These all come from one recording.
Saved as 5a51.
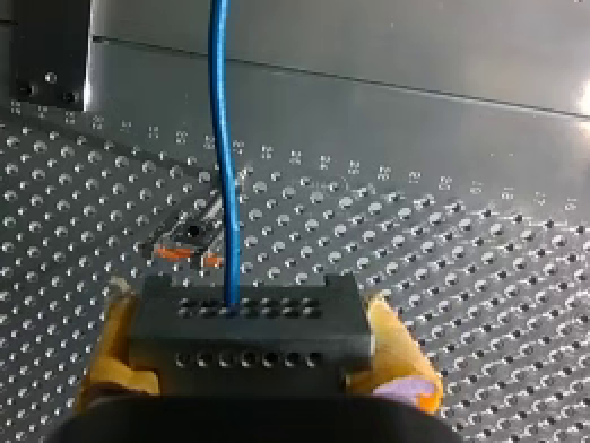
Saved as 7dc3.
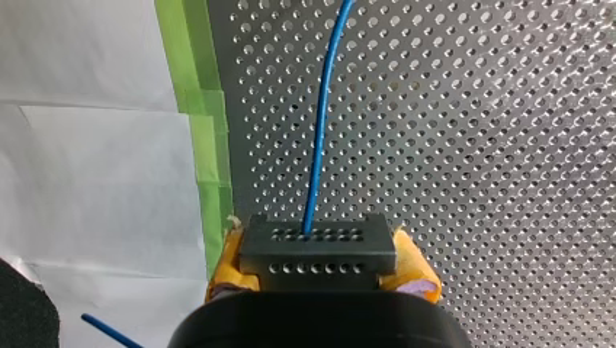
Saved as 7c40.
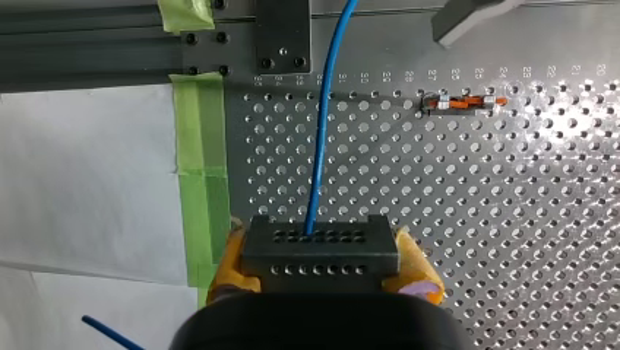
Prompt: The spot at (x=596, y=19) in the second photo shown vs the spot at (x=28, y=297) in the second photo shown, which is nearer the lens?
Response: spot at (x=596, y=19) in the second photo shown

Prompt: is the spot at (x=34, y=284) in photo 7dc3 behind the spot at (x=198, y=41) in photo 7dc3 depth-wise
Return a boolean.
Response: true

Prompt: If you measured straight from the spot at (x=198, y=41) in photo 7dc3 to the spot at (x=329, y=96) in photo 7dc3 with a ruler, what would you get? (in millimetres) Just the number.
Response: 138

